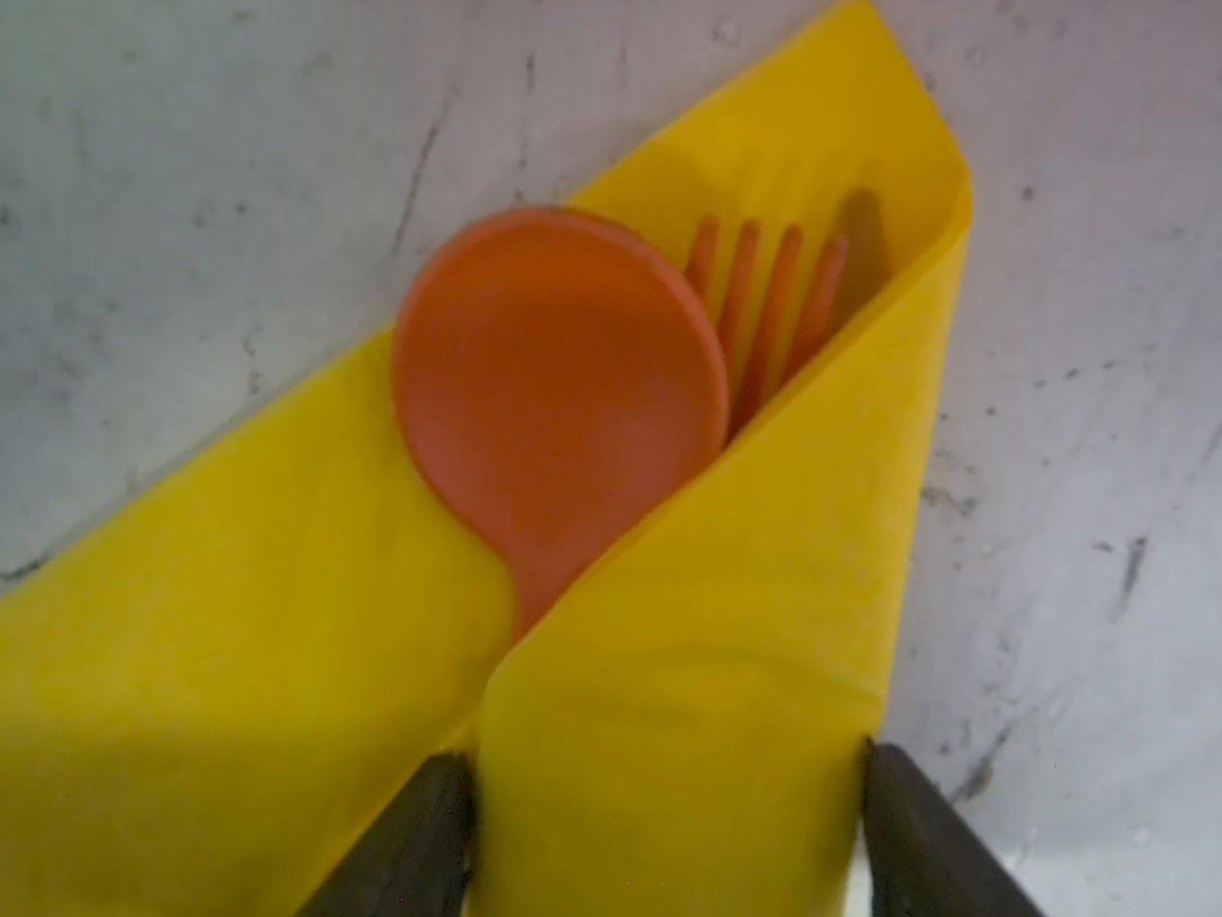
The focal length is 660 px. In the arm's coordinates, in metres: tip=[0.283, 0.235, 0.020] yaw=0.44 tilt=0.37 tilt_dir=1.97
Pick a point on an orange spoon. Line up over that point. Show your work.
Orange spoon: pixel (559, 363)
Where the gripper would land: (647, 782)
Gap right in the image ≈ -0.011 m
Gap up in the image ≈ 0.057 m
Image right, in the arm's axes = (cos(yaw), sin(yaw)) = (cos(0.44), sin(0.44)) = (0.905, 0.426)
Image up, in the arm's axes = (-sin(yaw), cos(yaw)) = (-0.426, 0.905)
Move = gap right × image right + gap up × image up = -0.011 × (0.905, 0.426) + 0.057 × (-0.426, 0.905) = (-0.034, 0.047) m
New position = tip + move = (0.283, 0.235) + (-0.034, 0.047) = (0.249, 0.282) m
Length of the move = √((-0.034)² + 0.047²) = 0.058 m
Already lined up (within 0.02 m)? 0.058 ≥ 0.02, so no
